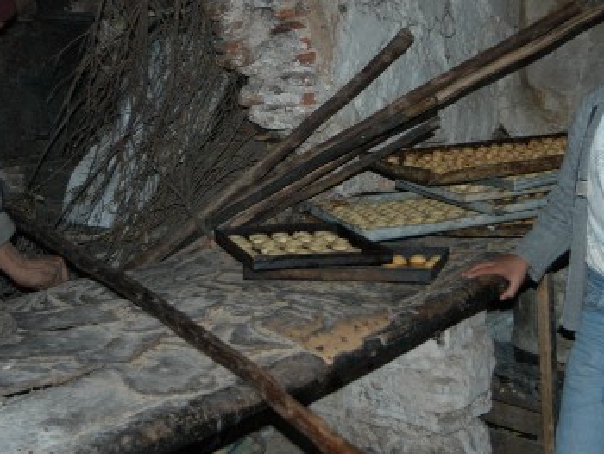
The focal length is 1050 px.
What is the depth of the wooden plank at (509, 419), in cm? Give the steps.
Opposite edges: (484, 415), (541, 430)
Actual size ~ 29.1 cm
Size in pixels = sqrt((541 - 484)**2 + (430 - 415)**2) = 59 px
Distance from the camera = focal length * actual size / size in pixels = 1050 * 29.1 / 59 = 517.9 cm
